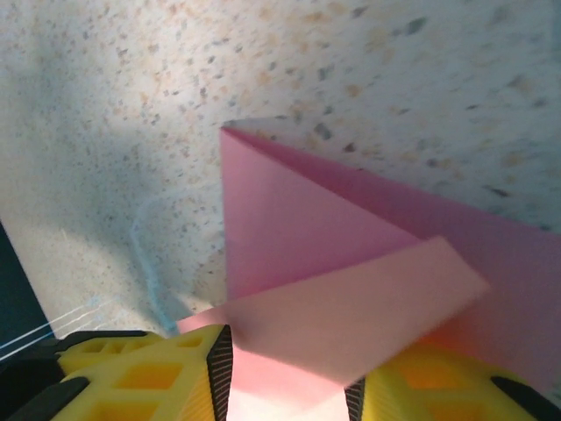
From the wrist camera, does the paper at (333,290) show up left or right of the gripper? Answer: right
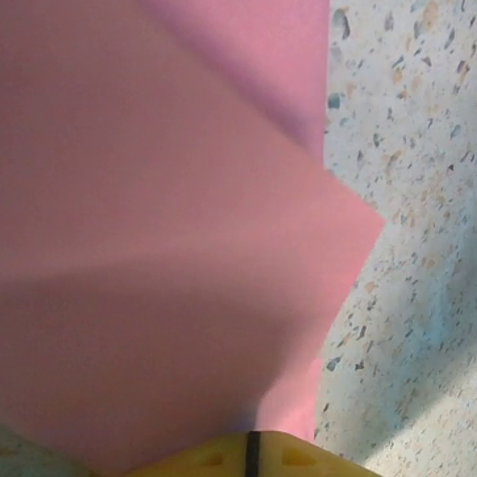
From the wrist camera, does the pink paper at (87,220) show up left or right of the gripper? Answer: left
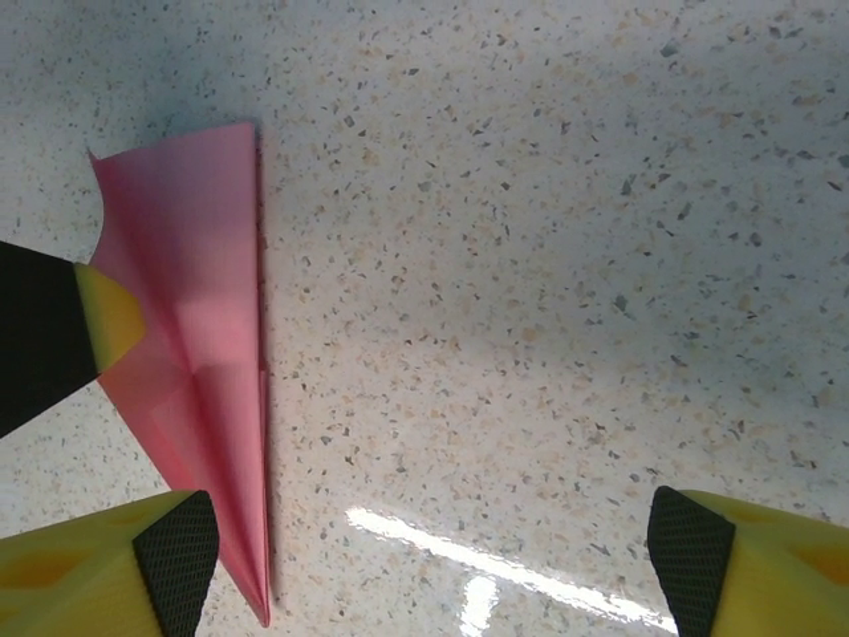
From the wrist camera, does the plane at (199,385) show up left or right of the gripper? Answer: left
